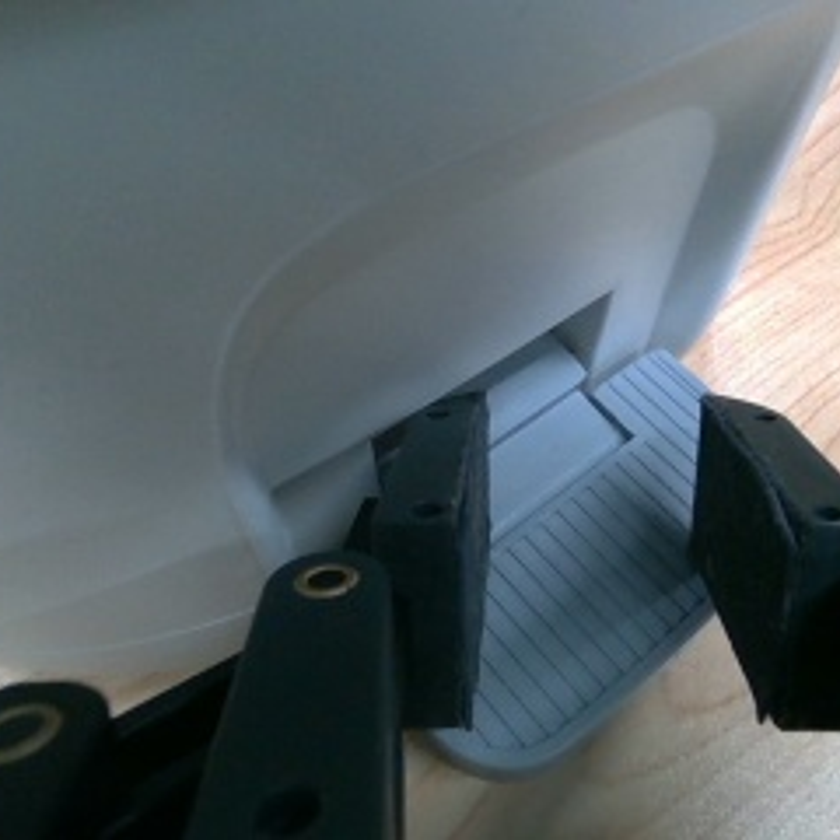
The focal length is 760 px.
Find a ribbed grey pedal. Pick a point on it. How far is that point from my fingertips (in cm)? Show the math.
Where the fingertips would meet: pixel (586, 470), depth ≈ 11.4 cm
Ribbed grey pedal: pixel (596, 596), depth ≈ 9.6 cm
Forward = object depth - fingertip depth = 9.6 - 11.4 = -1.8 cm
Right of the fingertips ≈ 0.0 cm
Down from the fingertips ≈ 1.5 cm
Distance = sqrt(forward^2 + right^2 + down^2) = sqrt((-1.8)^2 + 0.0^2 + 1.5^2) = 2.3 cm
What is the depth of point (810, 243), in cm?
16.5
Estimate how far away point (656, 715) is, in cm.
10.4
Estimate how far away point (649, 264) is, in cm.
9.5
